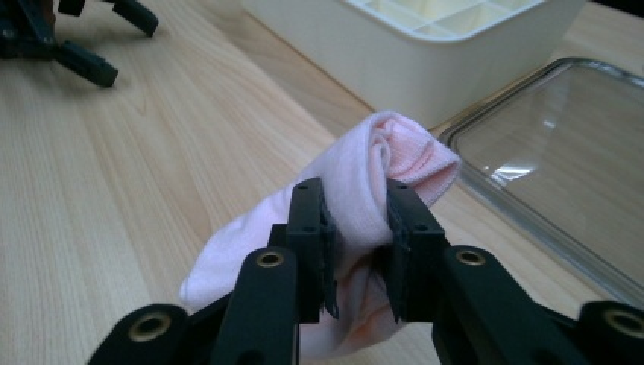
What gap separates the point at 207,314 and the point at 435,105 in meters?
0.201

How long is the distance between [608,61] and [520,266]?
0.247 metres

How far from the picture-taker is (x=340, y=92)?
0.277 metres

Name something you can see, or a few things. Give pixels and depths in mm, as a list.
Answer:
- sock [365, 198]: 82 mm

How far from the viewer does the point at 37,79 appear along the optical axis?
301 millimetres

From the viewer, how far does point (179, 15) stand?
0.373 meters

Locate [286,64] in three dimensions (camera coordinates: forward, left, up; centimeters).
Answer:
(30.5, 3.3, 10.9)

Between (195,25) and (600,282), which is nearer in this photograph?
(600,282)

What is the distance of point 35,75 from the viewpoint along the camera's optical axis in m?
0.306

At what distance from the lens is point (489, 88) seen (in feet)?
0.818

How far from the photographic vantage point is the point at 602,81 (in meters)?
0.277

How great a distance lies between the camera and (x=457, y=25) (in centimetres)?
27.4

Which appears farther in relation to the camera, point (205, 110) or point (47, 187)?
point (205, 110)

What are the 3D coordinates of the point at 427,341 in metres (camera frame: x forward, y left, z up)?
(0.156, -0.050, -0.076)

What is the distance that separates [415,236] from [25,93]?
14.44 inches

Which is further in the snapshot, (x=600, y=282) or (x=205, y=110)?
(x=205, y=110)

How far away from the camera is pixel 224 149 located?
0.238 meters

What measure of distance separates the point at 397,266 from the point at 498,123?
21.6cm
